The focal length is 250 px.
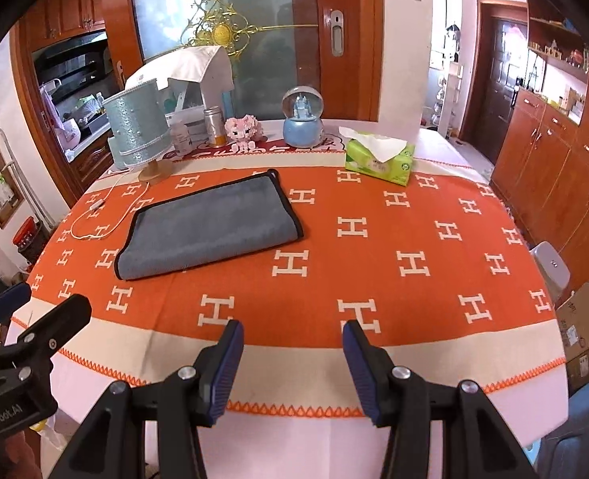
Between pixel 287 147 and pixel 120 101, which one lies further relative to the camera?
pixel 287 147

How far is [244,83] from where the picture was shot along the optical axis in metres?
0.702

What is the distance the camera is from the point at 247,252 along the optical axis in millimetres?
338

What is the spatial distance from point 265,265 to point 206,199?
19.2 centimetres

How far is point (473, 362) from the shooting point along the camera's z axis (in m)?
0.209

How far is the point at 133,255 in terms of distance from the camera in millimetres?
322

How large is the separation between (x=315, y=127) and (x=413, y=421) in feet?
1.905

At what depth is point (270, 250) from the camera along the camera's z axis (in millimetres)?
348

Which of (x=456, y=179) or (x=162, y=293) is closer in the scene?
(x=162, y=293)

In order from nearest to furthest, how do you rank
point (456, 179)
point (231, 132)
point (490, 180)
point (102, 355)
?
1. point (102, 355)
2. point (456, 179)
3. point (231, 132)
4. point (490, 180)

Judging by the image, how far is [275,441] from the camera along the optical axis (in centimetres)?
17.9

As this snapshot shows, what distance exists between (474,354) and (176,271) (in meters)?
0.426

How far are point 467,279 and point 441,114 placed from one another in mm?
3005

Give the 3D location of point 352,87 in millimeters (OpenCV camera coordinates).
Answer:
(182, -490, 658)

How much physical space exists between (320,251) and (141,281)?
0.909ft

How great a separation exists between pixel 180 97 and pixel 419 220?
0.679 metres

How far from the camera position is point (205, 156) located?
589 millimetres

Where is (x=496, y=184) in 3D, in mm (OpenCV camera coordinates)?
(1819, -551, 1604)

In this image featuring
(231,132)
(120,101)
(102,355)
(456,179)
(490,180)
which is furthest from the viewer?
(490,180)

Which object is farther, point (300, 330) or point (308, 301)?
point (308, 301)

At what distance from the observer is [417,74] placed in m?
0.575

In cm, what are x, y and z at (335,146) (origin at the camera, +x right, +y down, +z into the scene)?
(10.1, -23.6, 57.8)

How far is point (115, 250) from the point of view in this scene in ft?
1.214
